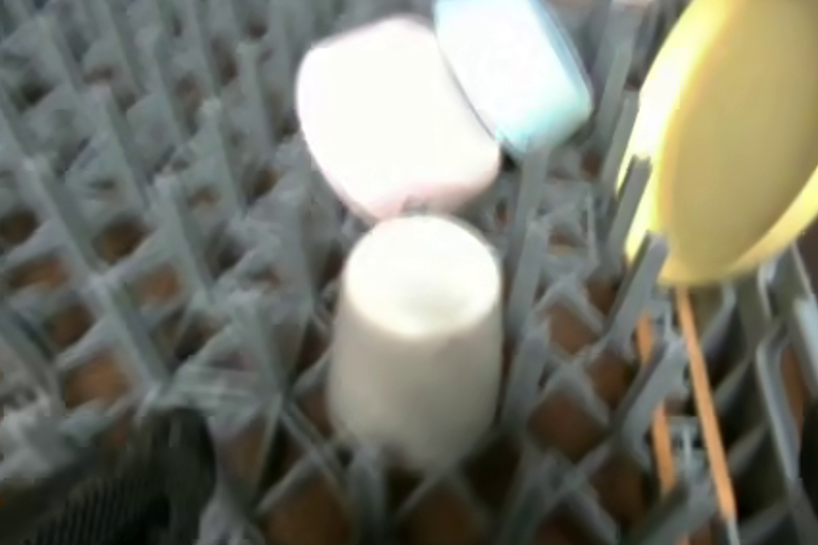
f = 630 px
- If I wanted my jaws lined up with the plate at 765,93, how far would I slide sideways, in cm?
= right: 13.3
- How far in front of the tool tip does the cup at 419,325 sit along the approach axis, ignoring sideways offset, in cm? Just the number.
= 10.2
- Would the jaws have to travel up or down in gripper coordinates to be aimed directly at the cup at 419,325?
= down
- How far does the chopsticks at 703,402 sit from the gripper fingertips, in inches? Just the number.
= 9.3
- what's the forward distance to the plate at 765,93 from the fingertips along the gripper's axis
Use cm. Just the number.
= 23.4
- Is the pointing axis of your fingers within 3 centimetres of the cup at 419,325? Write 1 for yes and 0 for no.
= 0
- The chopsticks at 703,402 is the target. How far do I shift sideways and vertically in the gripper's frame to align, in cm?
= right: 9.9, down: 14.4
